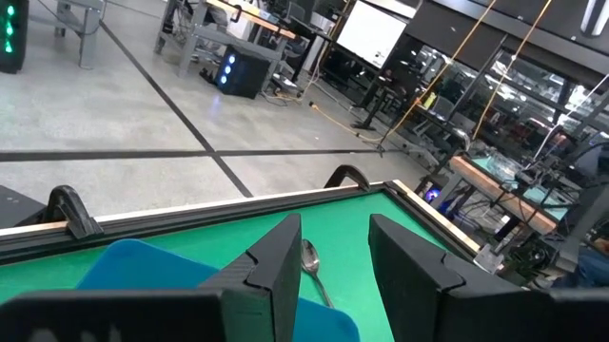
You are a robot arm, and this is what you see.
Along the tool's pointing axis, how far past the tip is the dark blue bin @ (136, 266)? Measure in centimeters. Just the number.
14.1

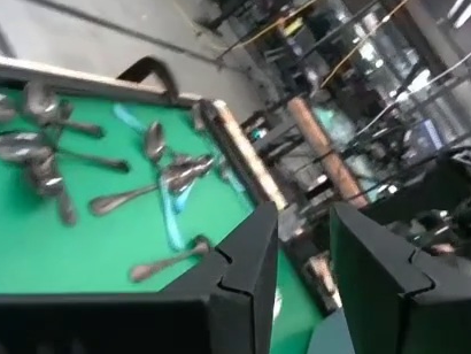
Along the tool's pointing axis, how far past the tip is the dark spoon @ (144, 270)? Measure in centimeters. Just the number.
23.9

